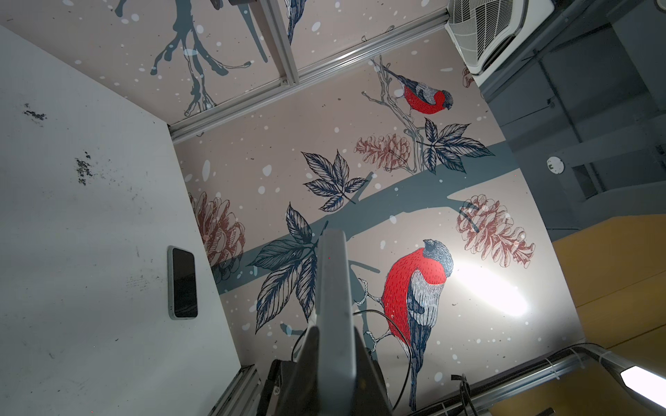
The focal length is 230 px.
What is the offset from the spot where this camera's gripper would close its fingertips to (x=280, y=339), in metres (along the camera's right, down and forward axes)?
(-0.153, 0.333, 0.607)

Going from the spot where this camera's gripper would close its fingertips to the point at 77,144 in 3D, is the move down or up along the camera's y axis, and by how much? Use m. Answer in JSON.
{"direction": "up", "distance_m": 0.149}

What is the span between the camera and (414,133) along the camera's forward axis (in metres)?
0.72

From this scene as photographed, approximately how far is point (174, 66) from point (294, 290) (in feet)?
2.09

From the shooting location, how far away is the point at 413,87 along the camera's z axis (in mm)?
741

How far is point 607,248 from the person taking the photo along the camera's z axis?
1.15 m

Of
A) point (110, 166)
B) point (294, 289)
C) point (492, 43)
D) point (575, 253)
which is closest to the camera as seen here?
point (110, 166)

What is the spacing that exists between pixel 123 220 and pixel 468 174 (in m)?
0.85

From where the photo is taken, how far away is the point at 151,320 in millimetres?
434

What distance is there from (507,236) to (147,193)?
94.4 cm

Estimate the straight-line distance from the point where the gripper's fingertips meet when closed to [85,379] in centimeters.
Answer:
42.8

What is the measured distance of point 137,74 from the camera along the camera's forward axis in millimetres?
556

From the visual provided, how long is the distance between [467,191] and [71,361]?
86.0cm

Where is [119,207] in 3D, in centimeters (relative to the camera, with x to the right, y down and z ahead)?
(-41.1, 0.9, 45.4)

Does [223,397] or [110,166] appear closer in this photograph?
[110,166]

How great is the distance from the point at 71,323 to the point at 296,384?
44.0 cm

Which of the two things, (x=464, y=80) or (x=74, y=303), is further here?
(x=464, y=80)

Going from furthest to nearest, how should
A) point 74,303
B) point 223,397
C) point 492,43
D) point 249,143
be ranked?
point 492,43, point 249,143, point 223,397, point 74,303

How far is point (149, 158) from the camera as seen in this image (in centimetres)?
58.5

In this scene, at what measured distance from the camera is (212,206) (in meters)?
0.75

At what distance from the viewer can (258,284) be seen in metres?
0.72

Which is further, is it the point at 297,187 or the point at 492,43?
the point at 492,43

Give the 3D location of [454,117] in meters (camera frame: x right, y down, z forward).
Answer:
(0.376, -0.244, 0.715)

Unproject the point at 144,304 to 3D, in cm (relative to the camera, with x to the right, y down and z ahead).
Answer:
(-34.5, 17.5, 43.0)

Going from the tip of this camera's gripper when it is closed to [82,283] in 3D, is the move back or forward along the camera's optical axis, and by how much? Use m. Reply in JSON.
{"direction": "forward", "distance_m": 0.253}

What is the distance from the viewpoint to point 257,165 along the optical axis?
750 mm

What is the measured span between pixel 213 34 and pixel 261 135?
0.896ft
